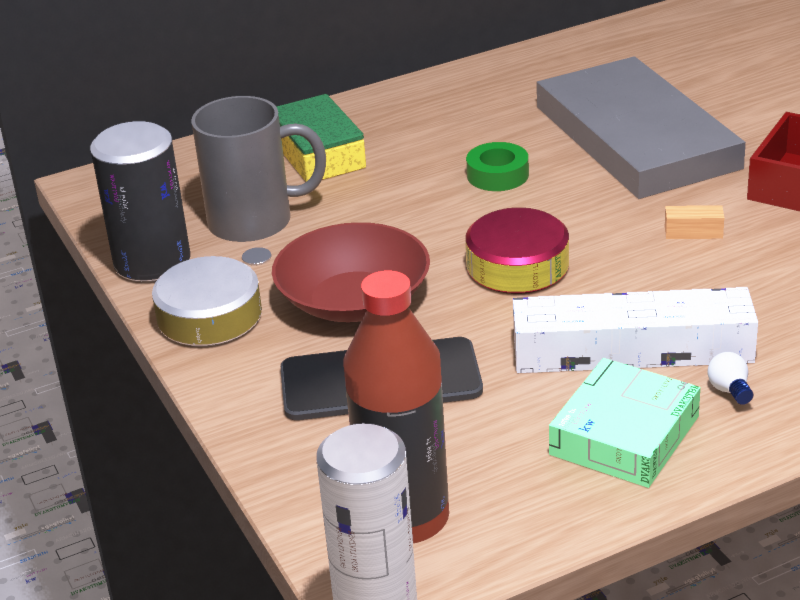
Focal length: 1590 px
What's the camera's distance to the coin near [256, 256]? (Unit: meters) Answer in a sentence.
The depth is 1.36 m.

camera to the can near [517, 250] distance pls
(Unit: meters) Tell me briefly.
Around 1.28 m.

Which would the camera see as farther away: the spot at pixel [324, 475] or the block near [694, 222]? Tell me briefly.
the block near [694, 222]

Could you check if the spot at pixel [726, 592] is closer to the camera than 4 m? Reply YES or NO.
YES.

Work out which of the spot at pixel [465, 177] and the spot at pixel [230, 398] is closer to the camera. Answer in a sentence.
That's the spot at pixel [230, 398].

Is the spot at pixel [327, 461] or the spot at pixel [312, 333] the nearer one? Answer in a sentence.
The spot at pixel [327, 461] is closest.

